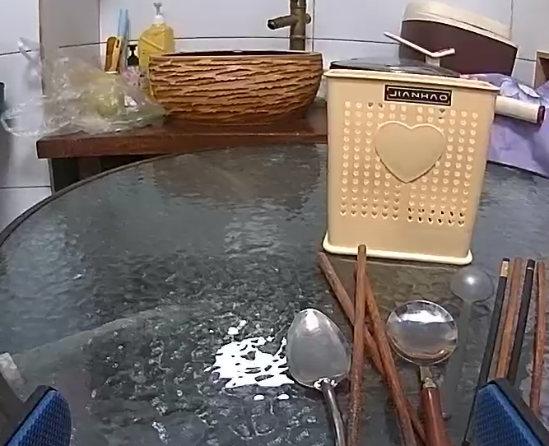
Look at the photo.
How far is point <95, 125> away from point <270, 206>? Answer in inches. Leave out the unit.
22.8

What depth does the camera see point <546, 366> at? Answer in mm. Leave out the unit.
282

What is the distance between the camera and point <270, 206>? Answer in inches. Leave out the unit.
22.2

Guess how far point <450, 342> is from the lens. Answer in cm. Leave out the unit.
29.1

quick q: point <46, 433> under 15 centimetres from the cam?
Yes.

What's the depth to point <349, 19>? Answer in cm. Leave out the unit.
130.0

